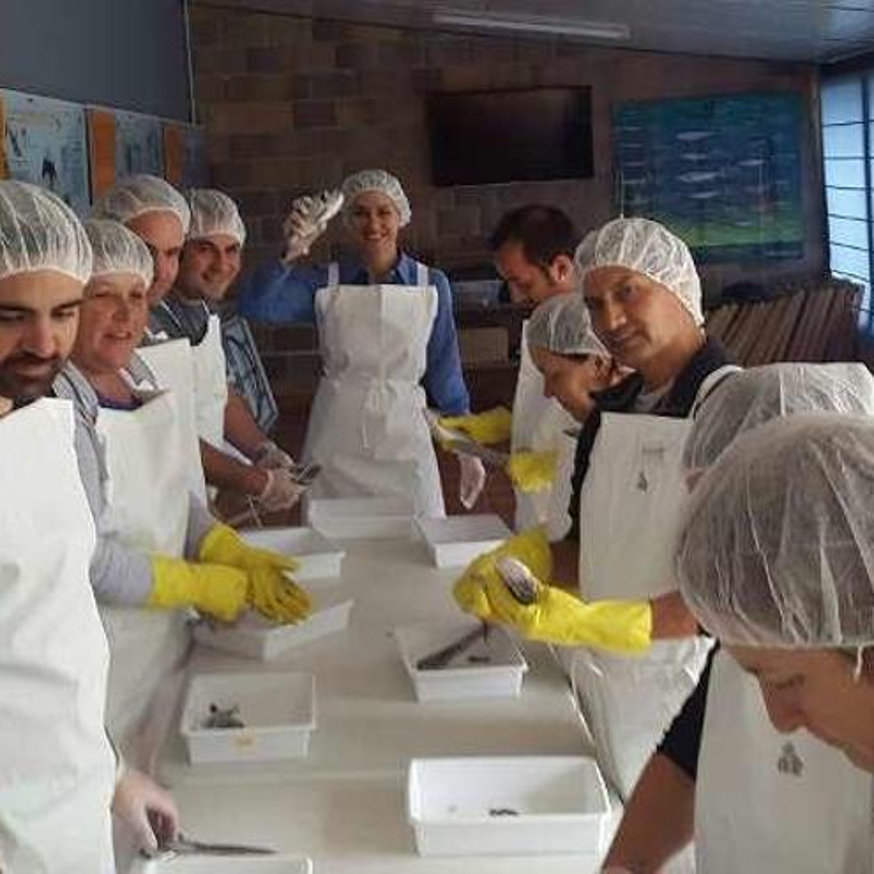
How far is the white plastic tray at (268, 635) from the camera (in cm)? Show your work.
Edge pixels: (194, 640), (351, 612)
Actual size ~ 28.7 cm
Size in pixels = sqrt((351 - 194)**2 + (640 - 612)**2) = 159 px
Focal length ~ 1330 px
Distance from the camera = focal length * actual size / size in pixels = 1330 * 28.7 / 159 = 240.1 cm
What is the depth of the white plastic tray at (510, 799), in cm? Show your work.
Edge pixels: (405, 807), (613, 807)
Actual size ~ 27.1 cm
Size in pixels = 613 - 405 = 208 px
Distance from the camera = focal length * actual size / size in pixels = 1330 * 27.1 / 208 = 173.3 cm
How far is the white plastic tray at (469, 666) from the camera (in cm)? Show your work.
Edge pixels: (402, 663), (525, 657)
Actual size ~ 19.7 cm
Size in pixels = sqrt((525 - 402)**2 + (663 - 657)**2) = 123 px
Distance from the camera = focal length * actual size / size in pixels = 1330 * 19.7 / 123 = 213.0 cm
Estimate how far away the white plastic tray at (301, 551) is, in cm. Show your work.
Edge pixels: (239, 534), (340, 575)
Actual size ~ 23.9 cm
Size in pixels = sqrt((340 - 239)**2 + (575 - 534)**2) = 109 px
Distance from the camera = focal length * actual size / size in pixels = 1330 * 23.9 / 109 = 291.6 cm
